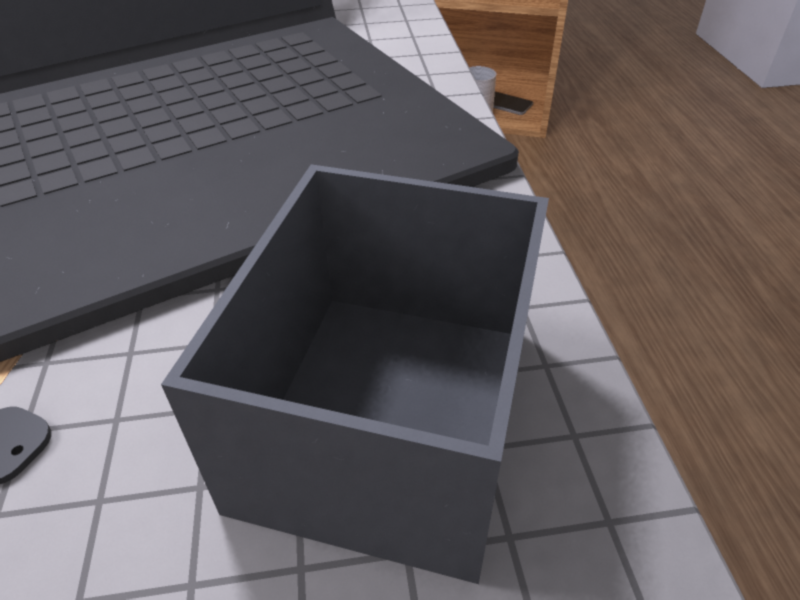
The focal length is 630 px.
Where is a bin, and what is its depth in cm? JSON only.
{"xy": [372, 345], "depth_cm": 24.5}
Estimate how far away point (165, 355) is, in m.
0.246
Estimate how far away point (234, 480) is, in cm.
17.8
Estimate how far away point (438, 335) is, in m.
0.248
